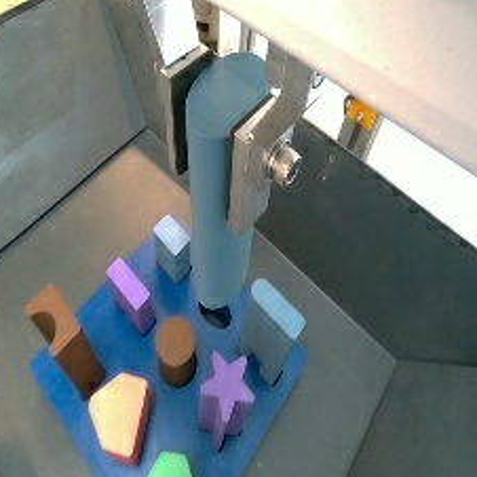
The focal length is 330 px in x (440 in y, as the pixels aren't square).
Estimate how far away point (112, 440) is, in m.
0.29
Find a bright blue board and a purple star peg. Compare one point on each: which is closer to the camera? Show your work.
Bright blue board: at (174, 412), depth ≈ 35.1 cm
Purple star peg: at (226, 402), depth ≈ 25.9 cm
Compare the depths: 25.9 < 35.1
Answer: purple star peg
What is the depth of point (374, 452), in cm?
36.8
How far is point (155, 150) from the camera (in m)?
0.58
